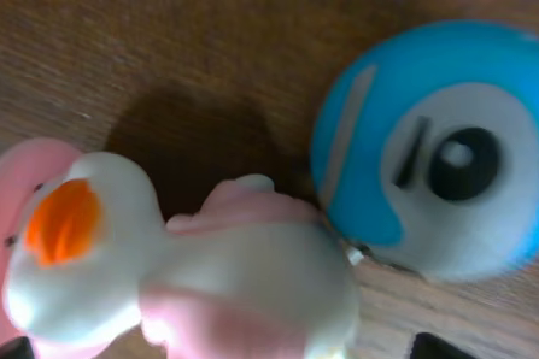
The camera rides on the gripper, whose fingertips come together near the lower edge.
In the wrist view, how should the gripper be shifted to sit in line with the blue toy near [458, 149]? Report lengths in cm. right by 4.4 / up by 5.1
